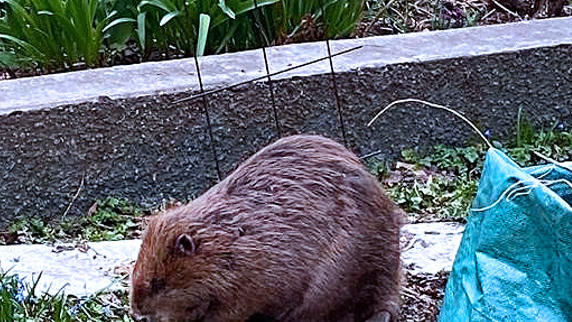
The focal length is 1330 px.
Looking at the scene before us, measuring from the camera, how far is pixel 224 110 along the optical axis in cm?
453

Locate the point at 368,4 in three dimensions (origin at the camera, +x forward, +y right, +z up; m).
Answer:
(5.91, 0.36, 0.69)

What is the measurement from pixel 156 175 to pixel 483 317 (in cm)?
174

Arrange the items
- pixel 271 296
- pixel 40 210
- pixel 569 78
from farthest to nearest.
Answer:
1. pixel 569 78
2. pixel 40 210
3. pixel 271 296

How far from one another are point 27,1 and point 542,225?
8.32 ft

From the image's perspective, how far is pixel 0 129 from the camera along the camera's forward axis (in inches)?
164

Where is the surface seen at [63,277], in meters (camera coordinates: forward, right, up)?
(3.92, -0.66, -0.35)

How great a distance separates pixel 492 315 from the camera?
9.84ft

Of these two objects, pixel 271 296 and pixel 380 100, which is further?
pixel 380 100

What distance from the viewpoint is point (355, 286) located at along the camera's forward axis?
11.7 ft

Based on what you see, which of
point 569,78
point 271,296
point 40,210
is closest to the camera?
point 271,296

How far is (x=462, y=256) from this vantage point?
3.20 metres

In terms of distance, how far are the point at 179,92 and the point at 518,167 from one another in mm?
1604

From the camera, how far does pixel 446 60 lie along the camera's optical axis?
15.9ft

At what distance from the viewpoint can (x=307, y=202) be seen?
3569 millimetres

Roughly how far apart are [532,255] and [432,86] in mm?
1901

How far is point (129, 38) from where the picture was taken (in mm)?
5238

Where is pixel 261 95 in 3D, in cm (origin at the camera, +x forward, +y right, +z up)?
(457, -8, 22)

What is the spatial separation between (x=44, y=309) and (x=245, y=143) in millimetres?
1175

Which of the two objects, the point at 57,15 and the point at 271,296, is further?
the point at 57,15

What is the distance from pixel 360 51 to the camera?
192 inches

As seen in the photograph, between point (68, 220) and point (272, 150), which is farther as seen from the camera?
point (68, 220)

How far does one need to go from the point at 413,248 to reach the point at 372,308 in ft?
2.05
